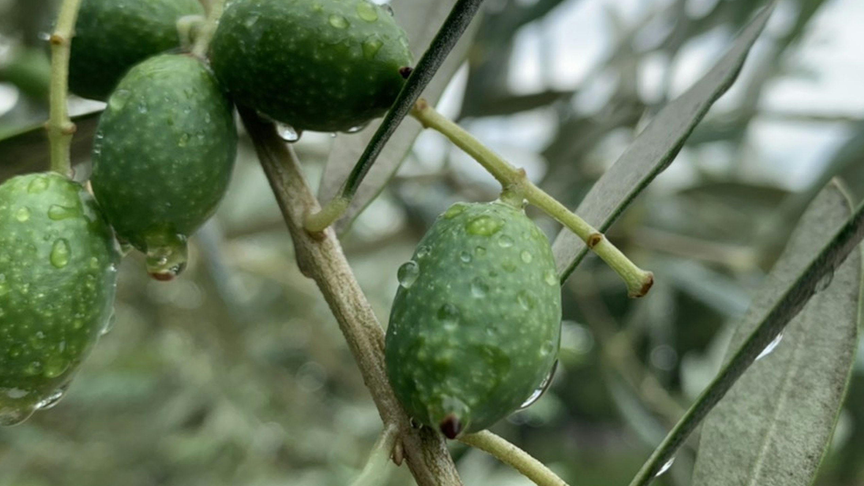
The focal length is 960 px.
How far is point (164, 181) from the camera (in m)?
0.086
